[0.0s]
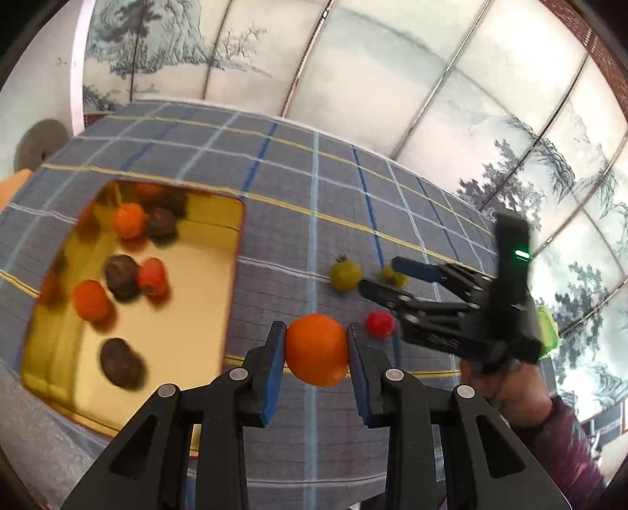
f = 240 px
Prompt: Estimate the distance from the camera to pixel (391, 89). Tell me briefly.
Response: Looks like 27.5 in.

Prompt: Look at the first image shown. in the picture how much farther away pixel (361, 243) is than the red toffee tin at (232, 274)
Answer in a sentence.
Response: Depth difference is 4.2 in.

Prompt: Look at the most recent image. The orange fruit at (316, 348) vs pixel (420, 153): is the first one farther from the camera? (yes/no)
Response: no

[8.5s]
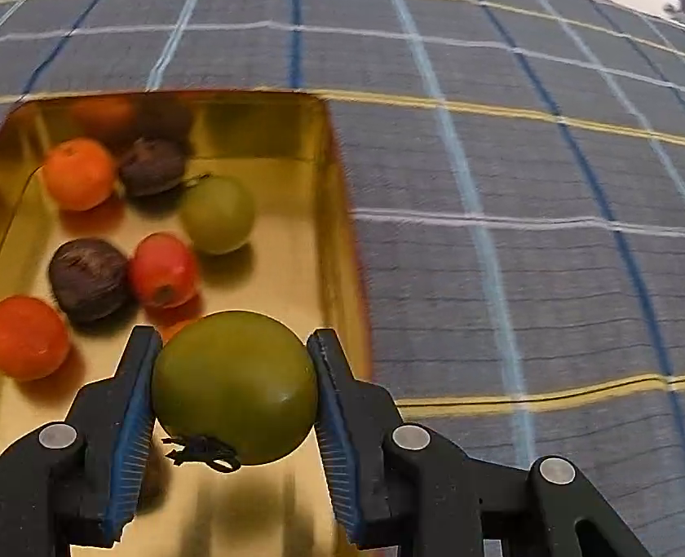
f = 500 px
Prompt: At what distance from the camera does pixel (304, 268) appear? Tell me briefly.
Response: 9.7 in.

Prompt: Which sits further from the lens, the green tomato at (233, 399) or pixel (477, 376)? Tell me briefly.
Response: Pixel (477, 376).

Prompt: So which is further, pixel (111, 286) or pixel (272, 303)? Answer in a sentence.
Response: Pixel (272, 303) is more distant.

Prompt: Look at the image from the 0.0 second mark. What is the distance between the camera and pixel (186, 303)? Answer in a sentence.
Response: It's about 8.0 in away.

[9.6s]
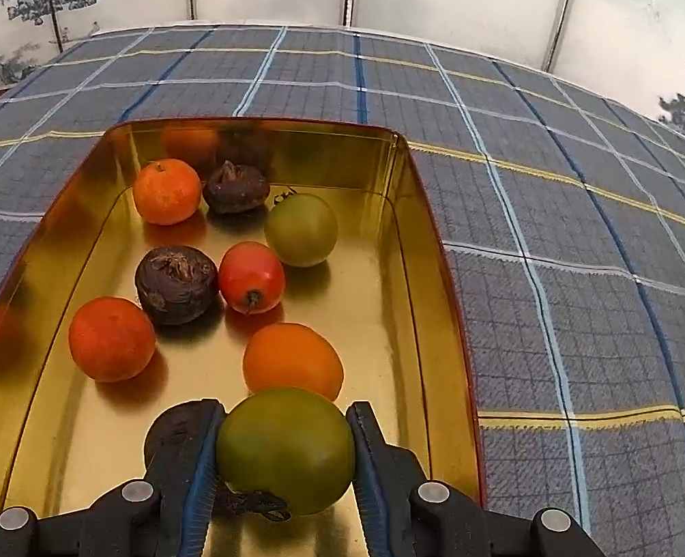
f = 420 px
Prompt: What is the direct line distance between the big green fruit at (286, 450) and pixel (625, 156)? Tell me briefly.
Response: Around 20.5 in, point to point.

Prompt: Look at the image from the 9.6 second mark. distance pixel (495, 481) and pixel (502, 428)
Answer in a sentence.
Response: They're about 1.0 in apart.

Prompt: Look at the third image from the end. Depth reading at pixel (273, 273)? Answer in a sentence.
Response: The camera is 10.2 in from pixel (273, 273).

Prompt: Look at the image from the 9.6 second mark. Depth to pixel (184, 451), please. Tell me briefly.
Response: Depth: 3.3 in.

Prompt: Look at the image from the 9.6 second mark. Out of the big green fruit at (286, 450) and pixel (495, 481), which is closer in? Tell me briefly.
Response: The big green fruit at (286, 450), it seems.

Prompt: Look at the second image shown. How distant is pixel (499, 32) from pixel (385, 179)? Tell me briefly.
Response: roughly 10.8 in

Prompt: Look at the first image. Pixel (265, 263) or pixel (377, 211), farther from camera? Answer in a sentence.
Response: It would be pixel (377, 211).

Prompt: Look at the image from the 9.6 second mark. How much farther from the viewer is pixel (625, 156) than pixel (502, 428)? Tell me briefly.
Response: 9.5 in.

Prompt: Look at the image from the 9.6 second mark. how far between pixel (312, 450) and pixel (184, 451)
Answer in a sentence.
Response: It's about 1.2 in.

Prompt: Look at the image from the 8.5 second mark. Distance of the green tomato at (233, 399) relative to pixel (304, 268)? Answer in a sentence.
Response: It's about 6.0 in.

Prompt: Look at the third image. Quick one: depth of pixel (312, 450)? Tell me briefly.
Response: Roughly 3.6 in.

